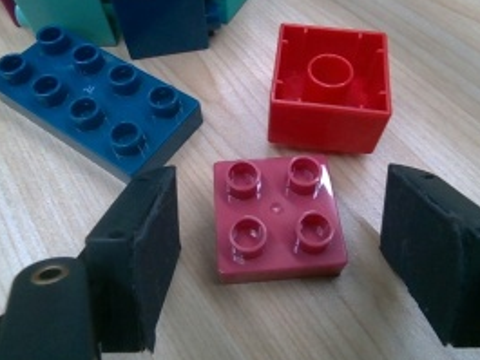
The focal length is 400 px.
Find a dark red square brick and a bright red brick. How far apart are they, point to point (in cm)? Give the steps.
Dark red square brick: at (278, 217), depth ~ 10.1 cm
Bright red brick: at (330, 87), depth ~ 10.7 cm
Offset across the image ~ 3.8 cm
Depth offset = 10.7 - 10.1 = 0.6 cm
Total distance = sqrt(offset across the image**2 + depth offset**2) = sqrt(3.8**2 + 0.6**2) = 3.8 cm
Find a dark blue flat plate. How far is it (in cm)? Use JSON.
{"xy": [93, 100], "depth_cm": 11.6}
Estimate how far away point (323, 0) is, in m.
0.16
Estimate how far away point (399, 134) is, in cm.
12.6
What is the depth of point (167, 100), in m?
0.12
